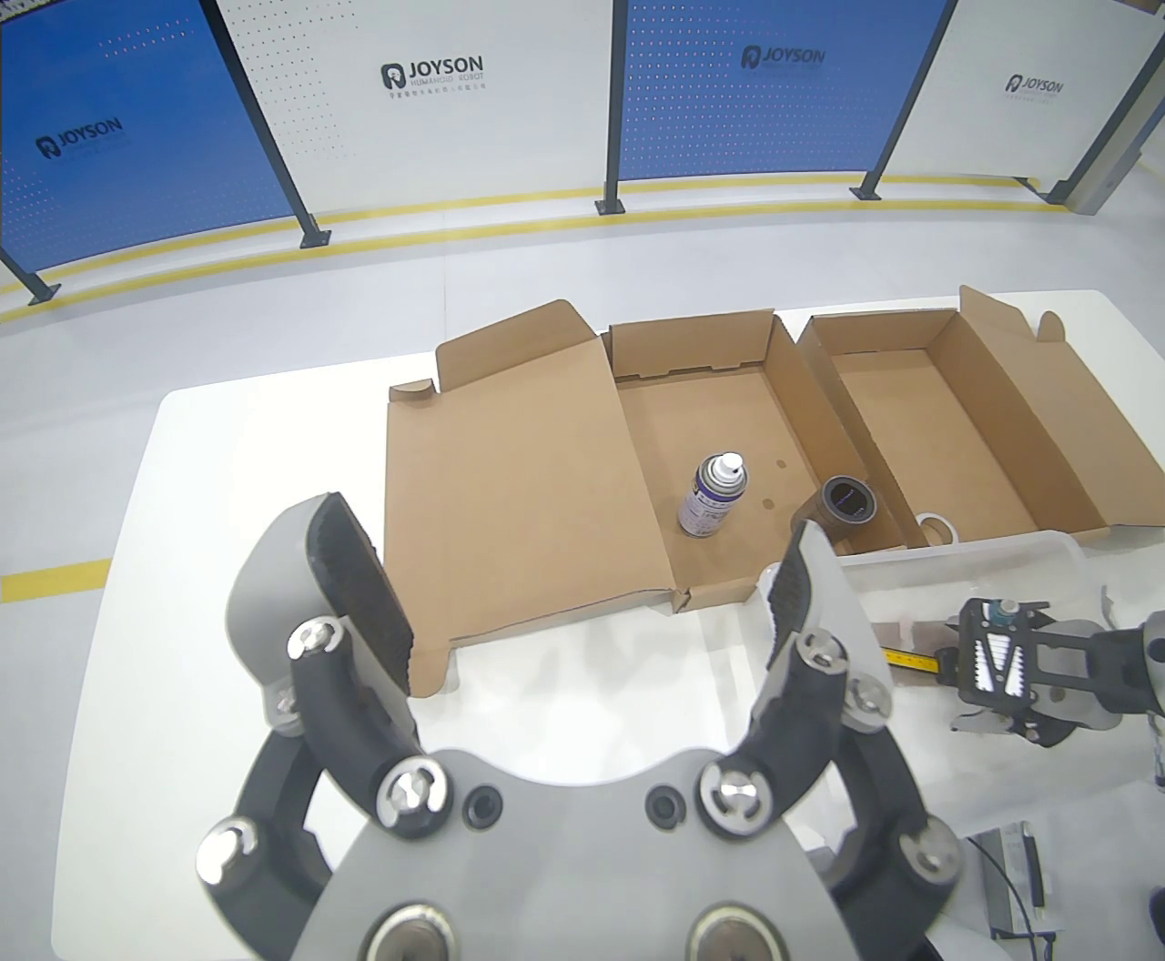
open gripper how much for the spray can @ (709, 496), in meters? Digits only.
0.042

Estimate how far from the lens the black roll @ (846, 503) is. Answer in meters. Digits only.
0.410

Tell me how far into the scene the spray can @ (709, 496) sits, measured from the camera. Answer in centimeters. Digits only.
38.3

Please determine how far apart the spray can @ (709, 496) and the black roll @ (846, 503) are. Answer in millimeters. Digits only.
144

